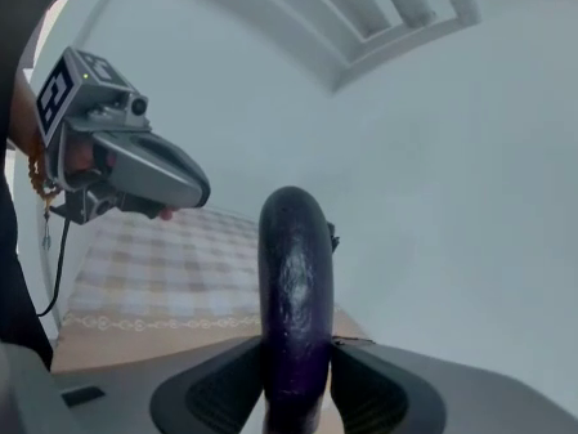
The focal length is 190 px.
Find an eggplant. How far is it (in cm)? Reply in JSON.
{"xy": [296, 303], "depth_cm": 9.4}
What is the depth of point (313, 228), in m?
0.105
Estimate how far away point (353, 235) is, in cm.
59.7
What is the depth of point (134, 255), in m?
0.337
